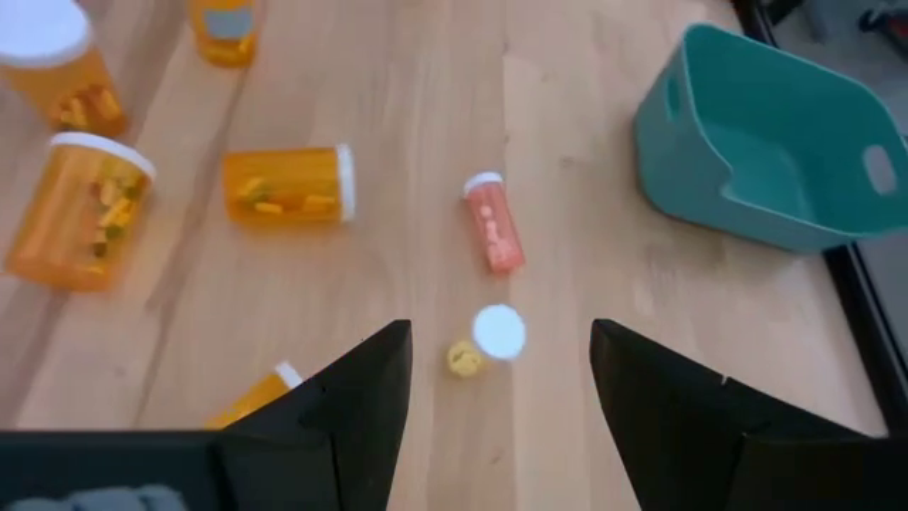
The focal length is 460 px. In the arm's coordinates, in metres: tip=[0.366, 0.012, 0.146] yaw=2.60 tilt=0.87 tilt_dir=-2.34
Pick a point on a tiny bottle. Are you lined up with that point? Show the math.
Tiny bottle: pixel (490, 338)
Where the gripper would land if lowered straight down: (400, 424)
Error right in the picture: about 0.031 m
Error up in the picture: about 0.032 m
Picture right, in the arm's axes = (cos(yaw), sin(yaw)) = (cos(2.60), sin(2.60)) = (-0.857, 0.516)
Picture up, in the arm's axes = (-sin(yaw), cos(yaw)) = (-0.516, -0.857)
Move = error right * picture right + error up * picture up = 0.031 * (-0.857, 0.516) + 0.032 * (-0.516, -0.857) = (-0.043, -0.011) m
New position = tip + move = (0.366, 0.012) + (-0.043, -0.011) = (0.323, 0.001) m
Distance to move = sqrt((-0.043)^2 + (-0.011)^2) = 0.044 m
Lined up (within 0.02 m)? 0.044 >= 0.02, so no
